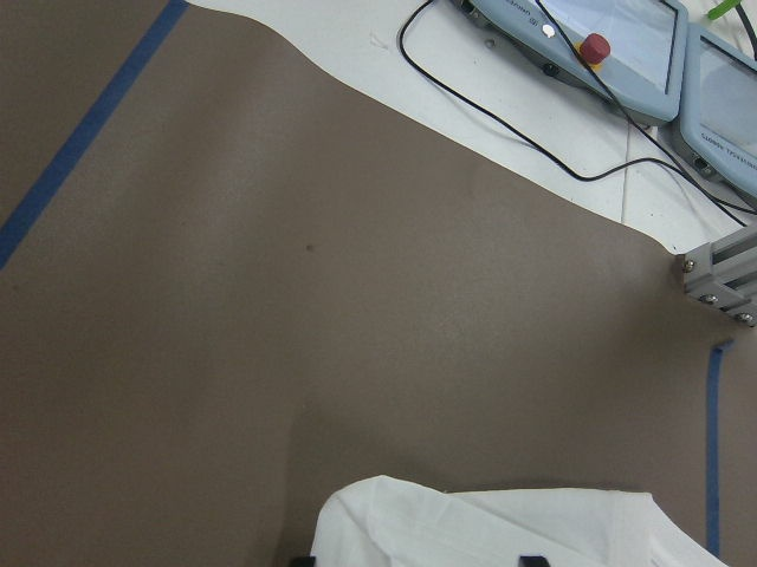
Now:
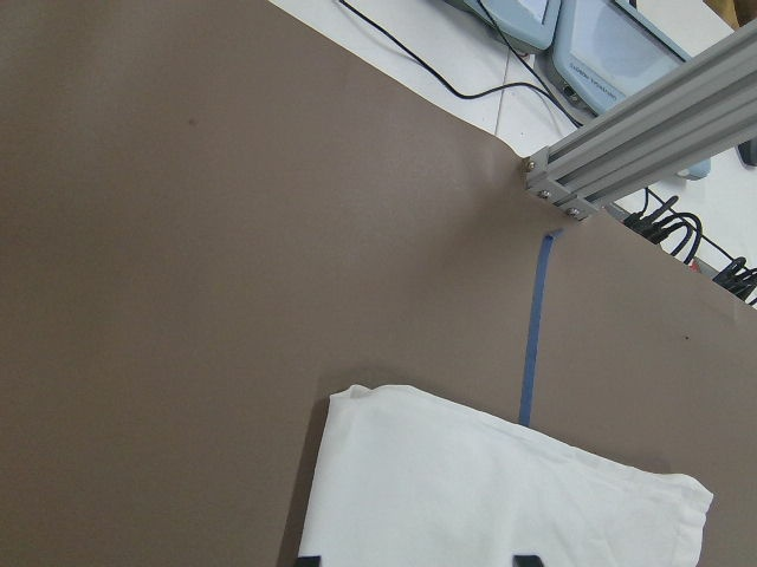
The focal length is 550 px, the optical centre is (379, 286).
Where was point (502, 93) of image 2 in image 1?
[625, 172]
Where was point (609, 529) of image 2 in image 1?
out of view
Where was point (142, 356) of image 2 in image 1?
[258, 539]
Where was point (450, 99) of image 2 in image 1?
[570, 184]
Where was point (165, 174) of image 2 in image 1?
[282, 310]
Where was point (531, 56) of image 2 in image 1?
[654, 127]
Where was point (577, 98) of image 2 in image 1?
[711, 170]
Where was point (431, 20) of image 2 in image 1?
[543, 101]
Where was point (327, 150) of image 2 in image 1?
[455, 266]
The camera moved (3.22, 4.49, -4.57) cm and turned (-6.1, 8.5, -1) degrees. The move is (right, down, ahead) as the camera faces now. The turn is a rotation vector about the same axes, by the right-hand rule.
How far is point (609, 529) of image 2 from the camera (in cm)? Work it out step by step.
In image 1: out of view, so can't triangulate
Depth by eye ≈ 39.8 cm
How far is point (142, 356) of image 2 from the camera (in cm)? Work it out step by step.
In image 1: (258, 539)
Lens distortion: small
With the camera's turn undone = (258, 539) rotated by (6.1, -8.5, 1) degrees = (172, 478)
Disparity in y = 478 - 356 = 122 px
Pixels from centre = 478 - 286 = 192 px
Depth = (focal length × move down - pixels from centre × move ahead) / disparity = (550 × 4.49 - 192 × (-4.57)) / 122 = (2469.5 - (-877.44)) / 122 = 3346.94 / 122 = 27.4 cm
